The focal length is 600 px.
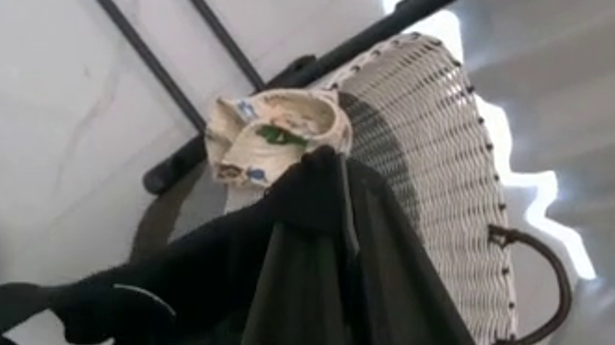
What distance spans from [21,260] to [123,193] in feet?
0.587

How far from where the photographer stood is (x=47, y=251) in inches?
33.90

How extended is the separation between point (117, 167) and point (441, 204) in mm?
495

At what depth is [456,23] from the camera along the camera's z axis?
133.1 centimetres

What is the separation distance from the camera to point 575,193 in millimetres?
1414

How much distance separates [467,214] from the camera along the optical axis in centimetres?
75.5

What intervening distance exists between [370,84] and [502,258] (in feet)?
0.880

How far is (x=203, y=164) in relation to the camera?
880 mm

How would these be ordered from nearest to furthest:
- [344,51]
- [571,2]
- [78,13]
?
[344,51]
[78,13]
[571,2]

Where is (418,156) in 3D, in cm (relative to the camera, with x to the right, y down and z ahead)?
(14.6, -2.1, 81.0)

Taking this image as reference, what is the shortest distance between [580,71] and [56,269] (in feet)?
3.410

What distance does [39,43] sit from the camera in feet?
2.936

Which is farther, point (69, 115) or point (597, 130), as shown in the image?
point (597, 130)

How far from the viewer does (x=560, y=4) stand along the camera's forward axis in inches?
45.70

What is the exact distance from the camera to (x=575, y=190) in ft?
4.615

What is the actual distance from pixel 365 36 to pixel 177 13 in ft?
1.420

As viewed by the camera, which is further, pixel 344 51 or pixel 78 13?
pixel 78 13

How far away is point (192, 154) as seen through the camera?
38.56 inches

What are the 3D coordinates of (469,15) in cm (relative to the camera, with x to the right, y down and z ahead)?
(34.0, -33.4, 129.8)

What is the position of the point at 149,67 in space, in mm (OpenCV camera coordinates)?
(-262, -174, 984)

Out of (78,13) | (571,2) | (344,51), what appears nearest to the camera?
(344,51)

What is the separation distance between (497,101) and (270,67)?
570mm
